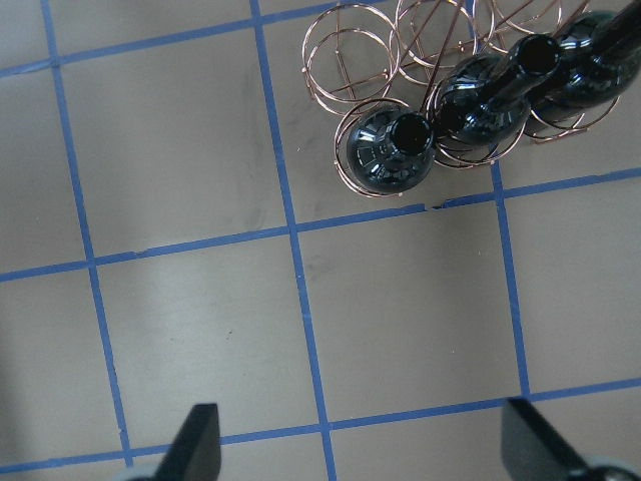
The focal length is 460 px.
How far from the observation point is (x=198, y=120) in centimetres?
53.2

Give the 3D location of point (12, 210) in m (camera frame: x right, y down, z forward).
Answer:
(-0.376, -0.032, 0.551)

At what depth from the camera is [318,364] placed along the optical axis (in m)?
0.55

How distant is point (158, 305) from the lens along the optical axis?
551 millimetres

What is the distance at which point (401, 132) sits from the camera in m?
0.28

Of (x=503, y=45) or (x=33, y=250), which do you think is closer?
(x=503, y=45)

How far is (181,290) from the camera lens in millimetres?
548

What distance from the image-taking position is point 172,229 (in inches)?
21.38

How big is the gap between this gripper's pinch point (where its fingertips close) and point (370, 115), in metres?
0.26

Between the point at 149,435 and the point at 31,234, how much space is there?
0.921ft

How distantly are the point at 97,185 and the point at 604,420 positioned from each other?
25.68 inches

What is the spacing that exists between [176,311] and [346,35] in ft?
1.22

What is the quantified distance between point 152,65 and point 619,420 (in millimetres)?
678

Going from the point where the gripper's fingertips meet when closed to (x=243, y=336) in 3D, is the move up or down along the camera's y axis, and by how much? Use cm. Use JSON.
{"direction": "down", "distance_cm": 5.7}

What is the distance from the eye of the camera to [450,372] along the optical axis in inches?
21.24

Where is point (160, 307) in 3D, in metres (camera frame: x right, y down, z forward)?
(-0.197, 0.083, 0.551)

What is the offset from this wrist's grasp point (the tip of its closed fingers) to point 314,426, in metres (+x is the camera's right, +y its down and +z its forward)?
(-0.025, 0.165, 0.392)

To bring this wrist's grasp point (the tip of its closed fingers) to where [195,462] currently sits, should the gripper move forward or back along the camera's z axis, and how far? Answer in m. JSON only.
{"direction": "back", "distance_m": 0.041}

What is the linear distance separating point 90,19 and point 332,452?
0.58 meters

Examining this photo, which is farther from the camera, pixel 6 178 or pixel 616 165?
pixel 6 178

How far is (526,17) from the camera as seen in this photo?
1.664 ft

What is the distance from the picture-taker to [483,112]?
1.125 ft

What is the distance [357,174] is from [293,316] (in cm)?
23.0

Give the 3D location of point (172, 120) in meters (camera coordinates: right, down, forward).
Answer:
(-0.177, -0.135, 0.534)
